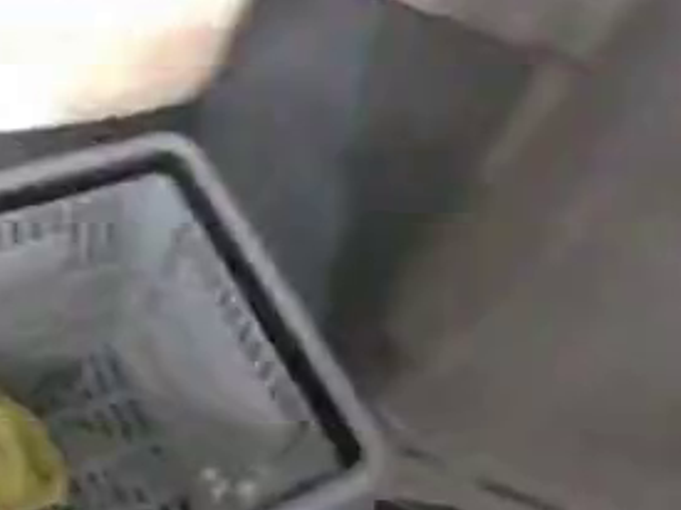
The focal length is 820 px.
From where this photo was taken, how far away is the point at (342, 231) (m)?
0.889 metres
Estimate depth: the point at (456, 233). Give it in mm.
534 millimetres
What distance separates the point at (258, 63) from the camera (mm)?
1027 millimetres
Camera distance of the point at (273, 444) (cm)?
56.6 centimetres
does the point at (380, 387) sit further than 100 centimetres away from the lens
no
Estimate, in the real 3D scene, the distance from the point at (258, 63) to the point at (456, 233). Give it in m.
0.568 metres
